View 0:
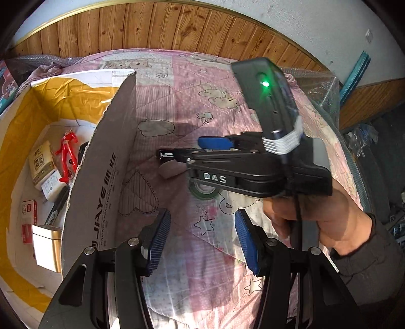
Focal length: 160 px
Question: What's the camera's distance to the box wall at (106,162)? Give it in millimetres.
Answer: 127 mm

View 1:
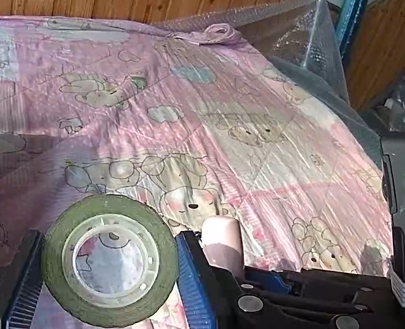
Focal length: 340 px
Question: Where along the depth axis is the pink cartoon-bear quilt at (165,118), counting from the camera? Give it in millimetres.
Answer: 528 mm

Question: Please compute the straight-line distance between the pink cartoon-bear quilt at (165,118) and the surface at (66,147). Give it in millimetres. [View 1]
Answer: 177 mm

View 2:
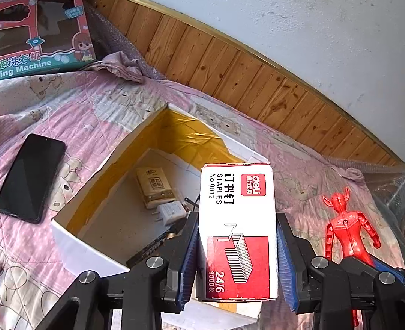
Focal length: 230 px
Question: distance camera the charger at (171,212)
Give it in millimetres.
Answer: 375 mm

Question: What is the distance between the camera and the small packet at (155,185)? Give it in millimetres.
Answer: 392 mm

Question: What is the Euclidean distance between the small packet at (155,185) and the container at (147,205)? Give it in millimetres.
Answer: 37 mm

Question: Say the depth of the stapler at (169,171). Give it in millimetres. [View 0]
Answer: 223 mm

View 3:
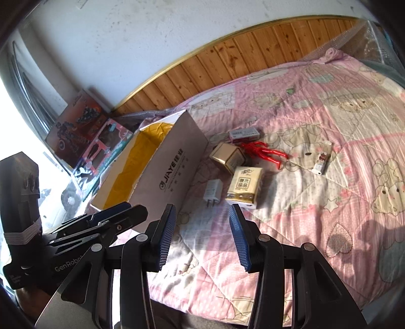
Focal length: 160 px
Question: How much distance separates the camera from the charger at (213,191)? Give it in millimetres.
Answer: 302 mm

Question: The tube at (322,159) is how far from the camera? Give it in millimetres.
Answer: 217 mm

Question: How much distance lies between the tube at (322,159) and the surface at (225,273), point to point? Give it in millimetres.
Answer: 255 mm

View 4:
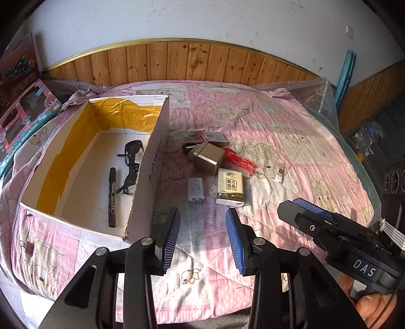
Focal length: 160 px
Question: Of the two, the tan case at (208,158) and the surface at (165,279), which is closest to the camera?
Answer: the surface at (165,279)

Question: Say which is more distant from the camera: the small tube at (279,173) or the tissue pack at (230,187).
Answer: the small tube

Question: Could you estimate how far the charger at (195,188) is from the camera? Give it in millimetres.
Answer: 297 mm

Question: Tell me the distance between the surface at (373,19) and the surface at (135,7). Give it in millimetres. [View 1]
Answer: 1073 mm

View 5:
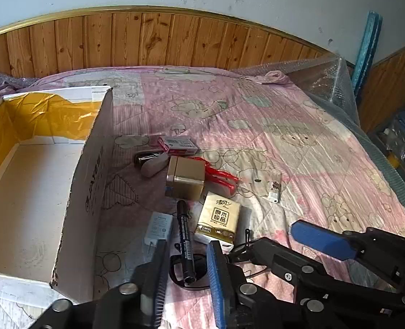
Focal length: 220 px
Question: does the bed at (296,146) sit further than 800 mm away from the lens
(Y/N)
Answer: N

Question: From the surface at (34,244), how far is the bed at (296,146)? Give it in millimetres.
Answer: 579 mm

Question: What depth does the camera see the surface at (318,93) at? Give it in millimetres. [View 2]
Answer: 724 mm

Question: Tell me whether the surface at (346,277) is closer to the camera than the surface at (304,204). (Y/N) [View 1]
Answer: Y

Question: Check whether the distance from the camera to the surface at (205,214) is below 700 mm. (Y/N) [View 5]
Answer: Y

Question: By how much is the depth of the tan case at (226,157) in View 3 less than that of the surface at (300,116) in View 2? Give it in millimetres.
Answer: 495 mm

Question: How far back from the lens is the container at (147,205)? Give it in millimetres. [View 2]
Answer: 374 mm

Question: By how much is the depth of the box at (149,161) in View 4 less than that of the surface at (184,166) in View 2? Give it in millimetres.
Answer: 264 mm

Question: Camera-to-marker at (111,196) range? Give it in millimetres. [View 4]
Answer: 272 mm

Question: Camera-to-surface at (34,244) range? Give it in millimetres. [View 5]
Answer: 225 mm

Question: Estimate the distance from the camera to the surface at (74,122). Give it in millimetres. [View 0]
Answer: 210 mm

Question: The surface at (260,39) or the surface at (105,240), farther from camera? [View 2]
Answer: the surface at (260,39)

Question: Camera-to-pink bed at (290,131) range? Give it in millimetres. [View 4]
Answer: 517 mm

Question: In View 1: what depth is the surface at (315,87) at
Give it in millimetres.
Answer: 953 mm

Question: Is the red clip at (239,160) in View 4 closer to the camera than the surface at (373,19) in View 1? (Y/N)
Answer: Y

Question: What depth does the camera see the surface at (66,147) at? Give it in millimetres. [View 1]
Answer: 399 mm

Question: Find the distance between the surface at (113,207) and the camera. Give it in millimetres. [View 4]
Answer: 261 mm

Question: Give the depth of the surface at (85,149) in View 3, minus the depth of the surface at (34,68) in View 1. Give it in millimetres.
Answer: 323 mm

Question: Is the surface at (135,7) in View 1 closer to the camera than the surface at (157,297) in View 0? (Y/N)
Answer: N

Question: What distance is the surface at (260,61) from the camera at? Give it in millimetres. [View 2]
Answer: 682 mm

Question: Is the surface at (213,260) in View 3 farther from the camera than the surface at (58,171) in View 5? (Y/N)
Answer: N

